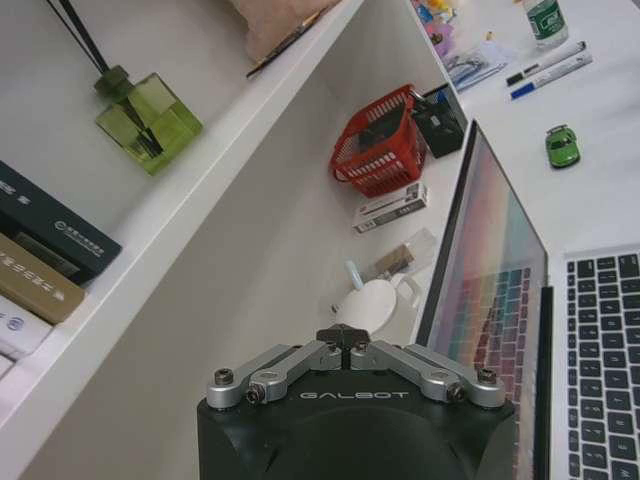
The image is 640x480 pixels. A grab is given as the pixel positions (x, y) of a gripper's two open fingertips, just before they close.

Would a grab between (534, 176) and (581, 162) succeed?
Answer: No

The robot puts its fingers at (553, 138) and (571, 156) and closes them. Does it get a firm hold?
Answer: No

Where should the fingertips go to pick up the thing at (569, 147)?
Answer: [[539, 154], [585, 138]]

